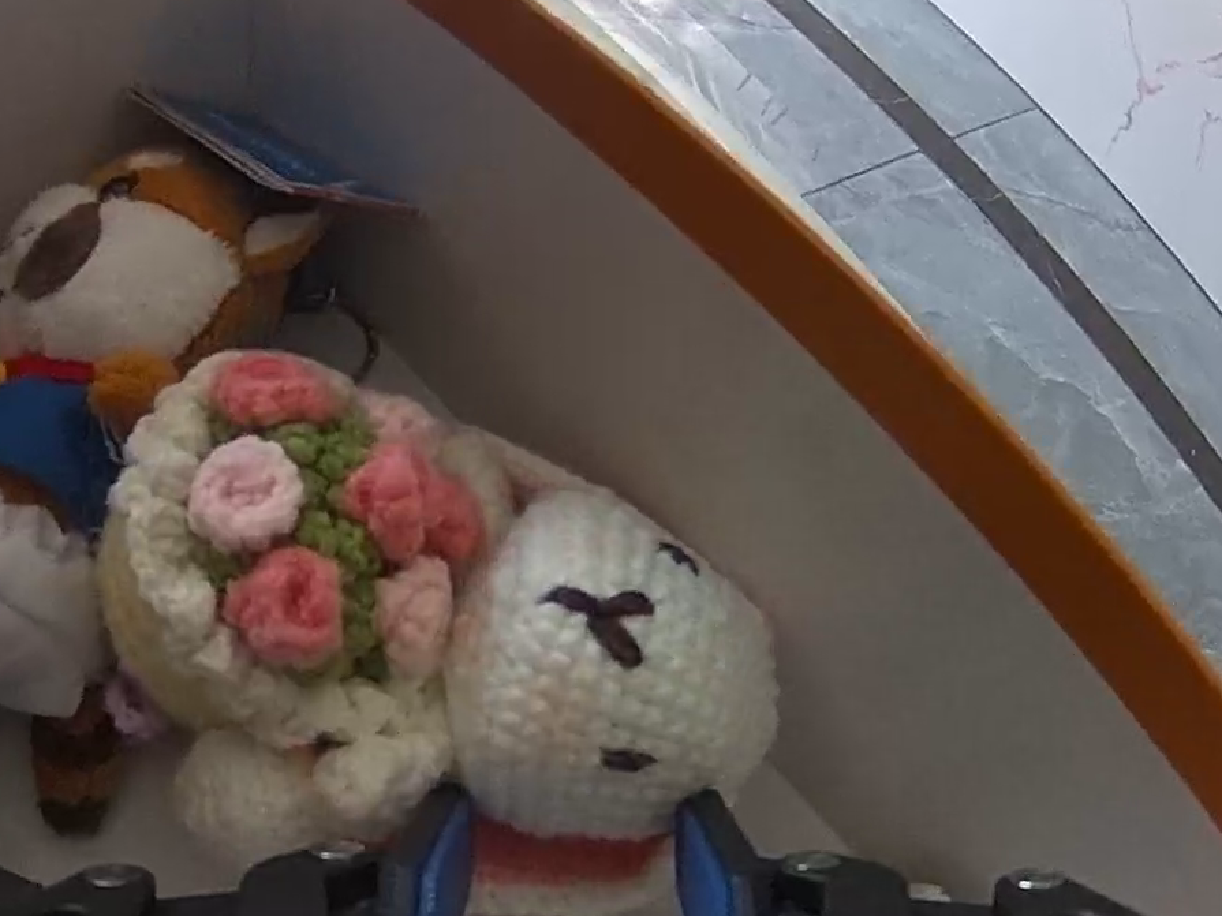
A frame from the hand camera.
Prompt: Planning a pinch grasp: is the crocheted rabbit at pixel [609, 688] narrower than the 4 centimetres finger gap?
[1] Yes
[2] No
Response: [2] No

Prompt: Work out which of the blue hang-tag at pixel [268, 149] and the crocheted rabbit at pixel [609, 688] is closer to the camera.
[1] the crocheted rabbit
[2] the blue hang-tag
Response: [1] the crocheted rabbit

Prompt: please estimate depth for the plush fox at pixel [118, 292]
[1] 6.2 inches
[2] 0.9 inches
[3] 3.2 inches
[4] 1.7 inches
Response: [1] 6.2 inches

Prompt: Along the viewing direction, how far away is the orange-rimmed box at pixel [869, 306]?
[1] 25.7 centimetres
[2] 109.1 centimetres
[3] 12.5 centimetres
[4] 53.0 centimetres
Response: [3] 12.5 centimetres

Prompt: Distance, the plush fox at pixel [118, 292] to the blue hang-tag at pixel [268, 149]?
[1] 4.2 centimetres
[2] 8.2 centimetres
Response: [1] 4.2 centimetres

